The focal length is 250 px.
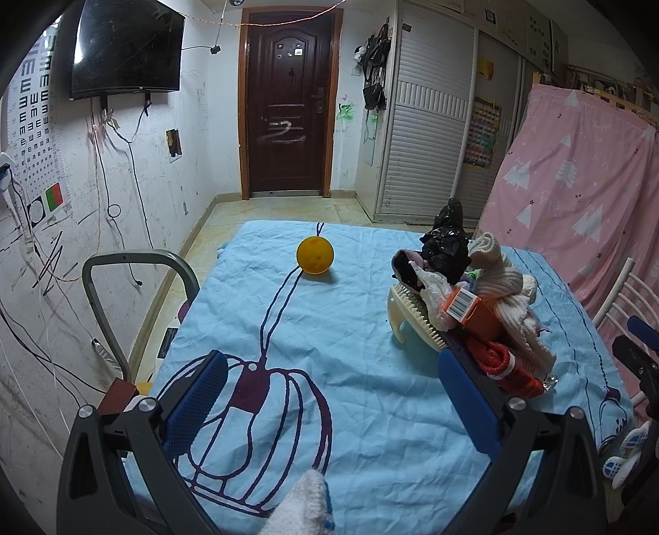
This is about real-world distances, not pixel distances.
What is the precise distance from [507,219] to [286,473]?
1.807m

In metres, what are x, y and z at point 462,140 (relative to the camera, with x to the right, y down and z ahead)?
(1.125, -1.194, 1.708)

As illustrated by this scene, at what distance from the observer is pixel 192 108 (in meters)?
1.405

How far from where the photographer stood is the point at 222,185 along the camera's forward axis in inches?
89.29

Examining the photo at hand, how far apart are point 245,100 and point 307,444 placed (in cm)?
251.7

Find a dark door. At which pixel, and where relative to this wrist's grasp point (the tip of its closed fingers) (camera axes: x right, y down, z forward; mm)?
[288, 110], offset (-401, -1625, 1830)

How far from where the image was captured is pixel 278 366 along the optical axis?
7.57 inches

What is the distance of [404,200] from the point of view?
2034 mm

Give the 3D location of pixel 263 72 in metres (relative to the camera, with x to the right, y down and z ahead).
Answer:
(-0.613, -1.906, 1.666)

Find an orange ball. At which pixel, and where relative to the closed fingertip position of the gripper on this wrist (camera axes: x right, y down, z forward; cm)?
(314, 254), offset (-1.7, -6.3, 14.5)

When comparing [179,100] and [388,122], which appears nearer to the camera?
[179,100]

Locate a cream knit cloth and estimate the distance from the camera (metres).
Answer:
(511, 296), 0.193 metres

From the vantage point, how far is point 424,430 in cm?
15.3

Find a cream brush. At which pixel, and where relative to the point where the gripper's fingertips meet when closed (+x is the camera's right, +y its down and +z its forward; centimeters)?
[416, 321], offset (6.8, -0.2, 6.2)

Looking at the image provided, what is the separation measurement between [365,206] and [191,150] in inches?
63.24

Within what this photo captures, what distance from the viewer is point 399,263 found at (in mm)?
224

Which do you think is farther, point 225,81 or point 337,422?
point 225,81

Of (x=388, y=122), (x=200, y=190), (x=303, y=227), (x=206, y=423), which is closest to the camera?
(x=206, y=423)

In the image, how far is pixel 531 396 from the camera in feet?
0.478

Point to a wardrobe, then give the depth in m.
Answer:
(428, 136), 1.677 m

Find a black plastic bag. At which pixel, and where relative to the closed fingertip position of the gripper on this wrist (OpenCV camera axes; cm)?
(446, 246), offset (10.2, -6.5, 7.4)

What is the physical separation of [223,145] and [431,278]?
2483 mm

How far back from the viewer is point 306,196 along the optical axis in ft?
8.243
